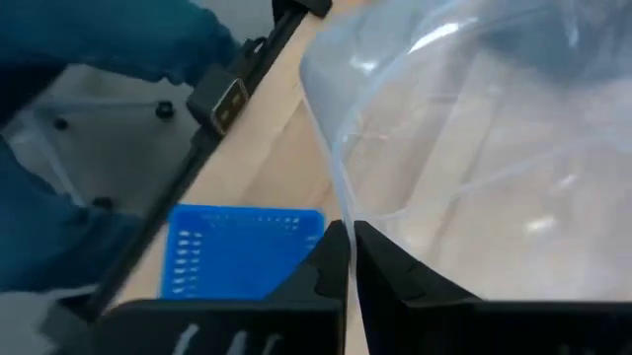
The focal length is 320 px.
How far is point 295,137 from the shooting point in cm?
31.5

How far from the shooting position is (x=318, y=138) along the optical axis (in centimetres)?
31.6

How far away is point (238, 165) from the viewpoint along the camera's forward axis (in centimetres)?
30.4

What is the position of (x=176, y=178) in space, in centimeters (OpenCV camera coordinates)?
(-12.9, 0.0, 29.3)

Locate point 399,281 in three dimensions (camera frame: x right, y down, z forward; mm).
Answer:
(17, 21, 65)

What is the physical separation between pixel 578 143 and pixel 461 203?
5.86 inches

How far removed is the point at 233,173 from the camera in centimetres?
30.2

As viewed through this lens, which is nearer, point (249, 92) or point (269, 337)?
point (269, 337)

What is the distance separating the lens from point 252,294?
0.28m

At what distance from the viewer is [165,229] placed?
28.5cm

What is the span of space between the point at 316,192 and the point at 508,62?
0.854ft

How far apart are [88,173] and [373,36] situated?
2.864 ft

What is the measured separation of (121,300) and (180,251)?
8.4 centimetres

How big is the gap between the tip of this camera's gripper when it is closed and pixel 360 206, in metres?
0.20

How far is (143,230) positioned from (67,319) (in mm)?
87

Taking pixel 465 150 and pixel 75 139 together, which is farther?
pixel 75 139

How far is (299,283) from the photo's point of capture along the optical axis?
64 millimetres

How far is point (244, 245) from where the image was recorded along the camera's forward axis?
28.6 cm

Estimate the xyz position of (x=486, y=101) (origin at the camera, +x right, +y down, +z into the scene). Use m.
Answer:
(0.181, -0.084, 0.341)

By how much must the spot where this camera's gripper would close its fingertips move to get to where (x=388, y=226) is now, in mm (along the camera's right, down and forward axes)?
(58, 26, 196)

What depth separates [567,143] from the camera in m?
0.34

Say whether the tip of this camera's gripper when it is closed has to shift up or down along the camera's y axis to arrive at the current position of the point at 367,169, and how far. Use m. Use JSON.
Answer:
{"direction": "up", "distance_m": 0.029}

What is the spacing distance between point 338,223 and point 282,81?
0.26 meters

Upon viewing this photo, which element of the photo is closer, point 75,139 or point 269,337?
point 269,337

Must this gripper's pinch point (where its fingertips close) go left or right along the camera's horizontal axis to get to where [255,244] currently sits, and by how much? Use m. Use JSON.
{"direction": "left", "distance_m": 0.066}

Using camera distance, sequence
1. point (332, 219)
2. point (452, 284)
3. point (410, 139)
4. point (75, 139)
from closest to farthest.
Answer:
point (452, 284) → point (332, 219) → point (410, 139) → point (75, 139)

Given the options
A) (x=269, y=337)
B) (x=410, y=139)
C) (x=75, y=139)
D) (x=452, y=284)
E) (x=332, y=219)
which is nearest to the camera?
(x=269, y=337)
